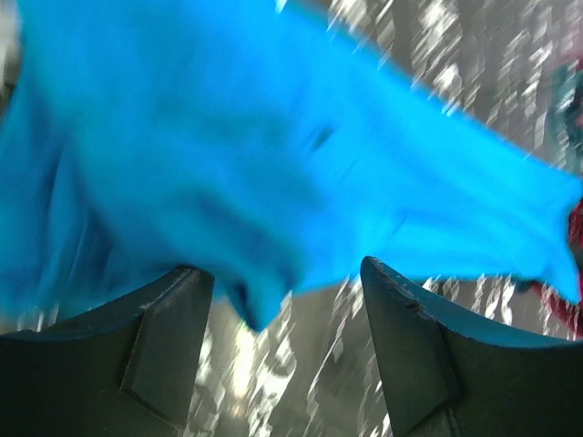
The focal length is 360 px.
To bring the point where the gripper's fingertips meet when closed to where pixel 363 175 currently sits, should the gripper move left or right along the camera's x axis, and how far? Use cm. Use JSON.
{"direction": "right", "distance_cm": 4.5}

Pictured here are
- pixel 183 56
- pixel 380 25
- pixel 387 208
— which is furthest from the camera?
pixel 380 25

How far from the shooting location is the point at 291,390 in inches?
8.53

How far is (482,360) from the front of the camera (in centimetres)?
5.7

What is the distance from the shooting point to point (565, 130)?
1.688 ft

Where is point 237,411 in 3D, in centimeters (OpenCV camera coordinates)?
(-3.1, 10.4, 19.4)

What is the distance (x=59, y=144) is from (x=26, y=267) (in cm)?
4.3

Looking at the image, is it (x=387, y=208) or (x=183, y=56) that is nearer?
(x=183, y=56)

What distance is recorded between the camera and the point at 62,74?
116 millimetres

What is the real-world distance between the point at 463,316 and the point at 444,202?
215 millimetres

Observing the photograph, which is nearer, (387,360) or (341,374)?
(387,360)

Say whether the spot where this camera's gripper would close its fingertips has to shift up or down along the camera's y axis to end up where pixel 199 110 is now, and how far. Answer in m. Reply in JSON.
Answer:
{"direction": "up", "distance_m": 0.065}

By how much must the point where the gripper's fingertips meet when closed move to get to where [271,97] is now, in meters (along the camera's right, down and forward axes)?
(-0.008, -0.077, 0.015)

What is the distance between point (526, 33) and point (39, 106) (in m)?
0.507

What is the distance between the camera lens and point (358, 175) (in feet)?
0.695

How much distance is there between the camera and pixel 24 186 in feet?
0.390

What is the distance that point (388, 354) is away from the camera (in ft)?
0.370

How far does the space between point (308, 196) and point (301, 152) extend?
22 millimetres

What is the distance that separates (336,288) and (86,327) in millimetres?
181

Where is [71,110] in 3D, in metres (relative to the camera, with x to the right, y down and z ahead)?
(-0.075, -0.038, 0.119)

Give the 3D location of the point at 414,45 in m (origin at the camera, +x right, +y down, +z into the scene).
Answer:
(0.097, -0.142, 0.283)

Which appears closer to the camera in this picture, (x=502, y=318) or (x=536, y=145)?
(x=502, y=318)

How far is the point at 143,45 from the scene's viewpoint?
12.9 cm

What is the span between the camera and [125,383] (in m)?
0.073

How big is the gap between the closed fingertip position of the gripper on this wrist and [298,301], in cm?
7.5

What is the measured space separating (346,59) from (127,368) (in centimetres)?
18.1

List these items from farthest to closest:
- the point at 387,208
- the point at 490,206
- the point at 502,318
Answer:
1. the point at 502,318
2. the point at 490,206
3. the point at 387,208
